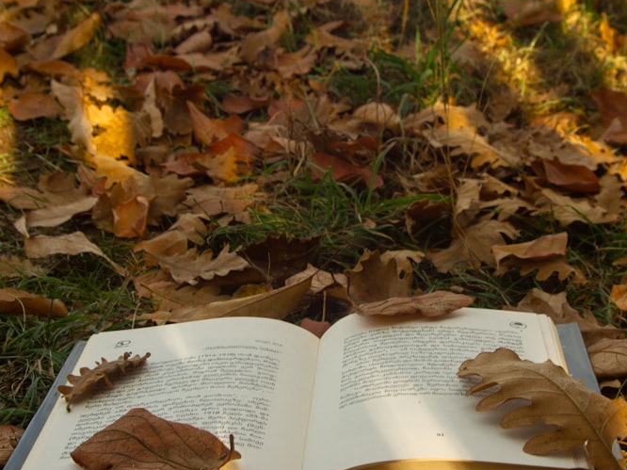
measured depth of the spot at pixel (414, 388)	45.9cm
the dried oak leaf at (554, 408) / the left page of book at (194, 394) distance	16.9cm
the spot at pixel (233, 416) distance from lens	45.0cm
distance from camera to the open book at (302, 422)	45.9cm
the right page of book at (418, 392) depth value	45.7cm
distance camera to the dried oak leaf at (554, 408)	44.0cm
